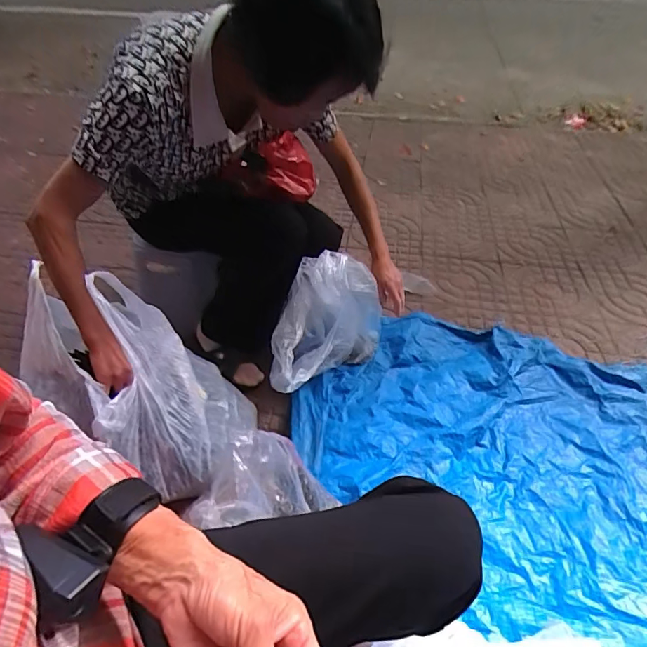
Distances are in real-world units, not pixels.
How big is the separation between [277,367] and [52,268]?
18.05 inches

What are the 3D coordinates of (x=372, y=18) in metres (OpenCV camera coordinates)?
(0.056, -0.351, 0.529)

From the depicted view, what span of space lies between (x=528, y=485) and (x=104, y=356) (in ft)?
2.714

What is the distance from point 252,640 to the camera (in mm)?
268

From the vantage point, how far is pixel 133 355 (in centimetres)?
71.3

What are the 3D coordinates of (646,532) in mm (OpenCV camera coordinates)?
(594, 385, 844)

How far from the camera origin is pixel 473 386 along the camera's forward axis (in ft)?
3.511

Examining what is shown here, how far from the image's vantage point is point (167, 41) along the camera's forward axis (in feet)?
2.207

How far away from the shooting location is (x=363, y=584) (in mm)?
368

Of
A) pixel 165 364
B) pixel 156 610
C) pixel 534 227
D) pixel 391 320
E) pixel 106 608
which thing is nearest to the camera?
pixel 156 610

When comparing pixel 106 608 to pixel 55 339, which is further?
pixel 55 339

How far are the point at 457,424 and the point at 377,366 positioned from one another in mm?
234

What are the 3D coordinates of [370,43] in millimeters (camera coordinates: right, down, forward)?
(60, -360, 592)

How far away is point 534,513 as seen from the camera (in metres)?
0.869

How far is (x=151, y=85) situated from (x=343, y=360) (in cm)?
65.3

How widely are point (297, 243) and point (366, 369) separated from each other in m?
0.367

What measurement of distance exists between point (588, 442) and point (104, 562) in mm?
990

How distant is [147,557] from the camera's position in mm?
302

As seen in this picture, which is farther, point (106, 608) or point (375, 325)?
point (375, 325)

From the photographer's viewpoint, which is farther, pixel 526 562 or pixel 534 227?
pixel 534 227

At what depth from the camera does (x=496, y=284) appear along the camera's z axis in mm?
1401

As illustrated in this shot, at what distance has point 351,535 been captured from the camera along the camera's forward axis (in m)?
0.405

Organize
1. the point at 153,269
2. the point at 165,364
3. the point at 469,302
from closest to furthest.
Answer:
1. the point at 165,364
2. the point at 153,269
3. the point at 469,302
